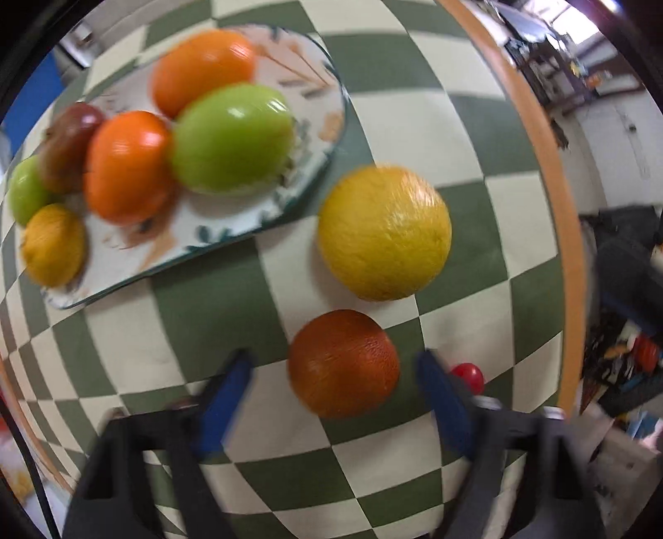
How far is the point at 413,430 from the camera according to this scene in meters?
0.160

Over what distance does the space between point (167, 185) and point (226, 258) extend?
5.5cm

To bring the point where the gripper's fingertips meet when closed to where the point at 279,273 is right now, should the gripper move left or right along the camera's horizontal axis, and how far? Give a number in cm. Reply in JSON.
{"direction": "left", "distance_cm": 3.0}

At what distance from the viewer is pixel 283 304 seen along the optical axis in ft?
0.471

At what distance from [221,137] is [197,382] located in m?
0.146

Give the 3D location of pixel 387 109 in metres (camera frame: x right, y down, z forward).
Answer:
(0.036, -0.115, 0.138)

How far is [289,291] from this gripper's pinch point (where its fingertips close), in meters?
0.041

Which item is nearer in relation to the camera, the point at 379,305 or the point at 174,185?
the point at 174,185

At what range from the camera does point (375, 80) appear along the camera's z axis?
13.6 cm

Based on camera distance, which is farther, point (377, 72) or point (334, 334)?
point (377, 72)

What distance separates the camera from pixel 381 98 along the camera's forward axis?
13.7cm

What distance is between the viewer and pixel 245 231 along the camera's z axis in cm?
11.2

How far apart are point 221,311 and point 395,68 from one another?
210mm

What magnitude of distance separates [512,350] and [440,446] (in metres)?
0.099

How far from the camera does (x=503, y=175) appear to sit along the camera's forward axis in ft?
0.491

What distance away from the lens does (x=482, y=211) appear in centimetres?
15.0

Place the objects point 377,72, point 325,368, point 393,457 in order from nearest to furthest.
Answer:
point 325,368 < point 377,72 < point 393,457

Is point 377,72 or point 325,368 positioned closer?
point 325,368

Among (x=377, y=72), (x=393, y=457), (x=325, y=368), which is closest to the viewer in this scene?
(x=325, y=368)

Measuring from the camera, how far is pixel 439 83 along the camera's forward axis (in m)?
0.139

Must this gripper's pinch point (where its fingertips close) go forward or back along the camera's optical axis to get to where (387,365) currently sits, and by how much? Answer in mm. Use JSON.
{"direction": "back", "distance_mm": 24}

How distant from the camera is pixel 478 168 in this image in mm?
147

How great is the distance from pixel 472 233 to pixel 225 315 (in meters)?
0.166

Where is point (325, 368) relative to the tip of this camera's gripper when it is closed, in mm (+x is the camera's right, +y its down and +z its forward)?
(-3, 1, -31)

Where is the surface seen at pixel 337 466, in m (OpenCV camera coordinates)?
(0.003, 0.142, 0.158)

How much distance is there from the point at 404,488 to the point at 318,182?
10.11 inches

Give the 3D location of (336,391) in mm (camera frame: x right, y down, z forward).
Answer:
(1, 45, 98)
